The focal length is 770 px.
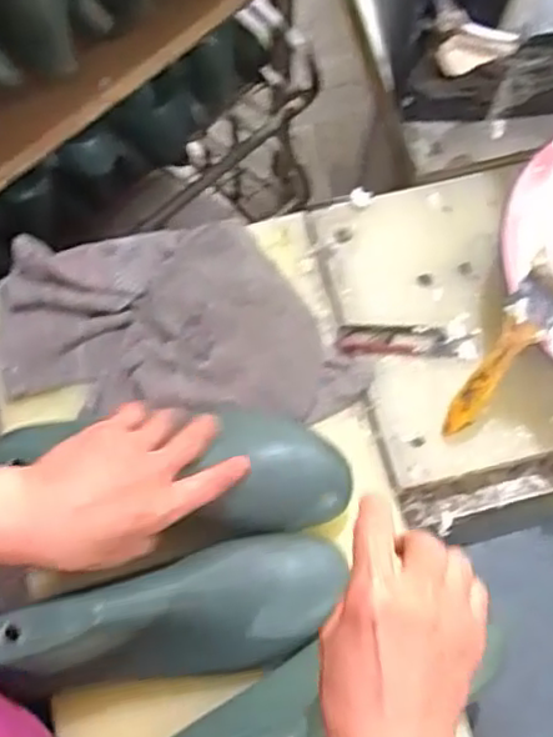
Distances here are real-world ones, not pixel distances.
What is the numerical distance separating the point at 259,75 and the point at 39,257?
47.9 cm

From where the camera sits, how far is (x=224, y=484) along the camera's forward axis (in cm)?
49.1

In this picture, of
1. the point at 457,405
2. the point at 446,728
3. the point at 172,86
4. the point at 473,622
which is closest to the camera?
the point at 446,728

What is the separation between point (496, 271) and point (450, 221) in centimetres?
5.7

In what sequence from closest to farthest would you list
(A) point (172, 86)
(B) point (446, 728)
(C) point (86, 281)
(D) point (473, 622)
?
(B) point (446, 728), (D) point (473, 622), (C) point (86, 281), (A) point (172, 86)

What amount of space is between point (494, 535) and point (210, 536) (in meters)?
0.245

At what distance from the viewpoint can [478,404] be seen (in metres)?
0.551

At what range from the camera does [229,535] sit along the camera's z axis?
0.513 m

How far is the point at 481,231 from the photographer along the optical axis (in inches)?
25.19

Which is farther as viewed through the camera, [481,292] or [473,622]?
[481,292]

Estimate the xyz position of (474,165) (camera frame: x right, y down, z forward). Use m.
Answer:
(0.168, -0.168, 0.682)

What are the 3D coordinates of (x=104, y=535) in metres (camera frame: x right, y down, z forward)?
(-0.100, 0.097, 0.436)

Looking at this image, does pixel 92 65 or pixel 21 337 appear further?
pixel 92 65

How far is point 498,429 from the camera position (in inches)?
22.50

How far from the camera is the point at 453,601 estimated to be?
358 mm

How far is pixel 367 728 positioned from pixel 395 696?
0.064 feet

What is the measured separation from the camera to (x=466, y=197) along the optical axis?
0.653 m

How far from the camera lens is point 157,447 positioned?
0.479 m

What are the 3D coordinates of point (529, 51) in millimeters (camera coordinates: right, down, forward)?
(186, -228, 601)

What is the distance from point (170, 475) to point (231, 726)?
0.159 metres

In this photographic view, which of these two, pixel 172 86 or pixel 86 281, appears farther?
pixel 172 86

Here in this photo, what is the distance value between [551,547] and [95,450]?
0.378 metres

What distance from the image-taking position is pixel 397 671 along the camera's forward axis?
33.2cm
